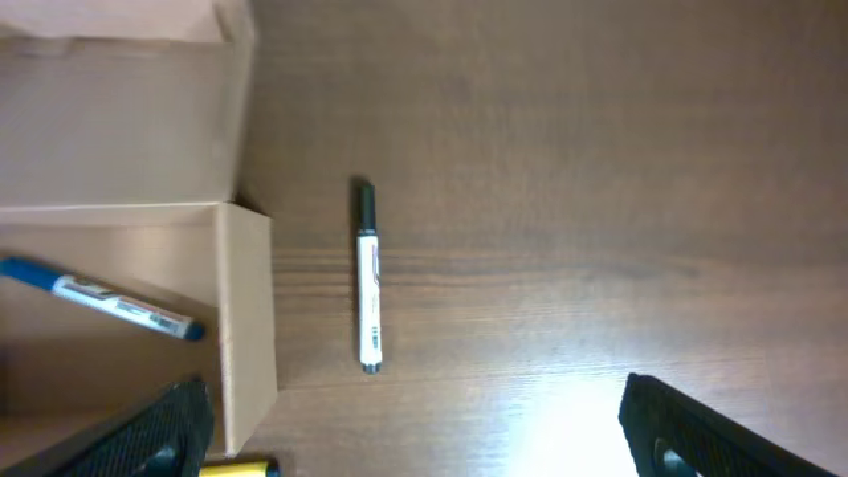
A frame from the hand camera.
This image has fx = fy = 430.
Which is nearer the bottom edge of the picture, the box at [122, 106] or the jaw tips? The jaw tips.
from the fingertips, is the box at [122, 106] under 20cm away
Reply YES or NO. NO.
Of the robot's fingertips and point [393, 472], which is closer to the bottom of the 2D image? Point [393, 472].
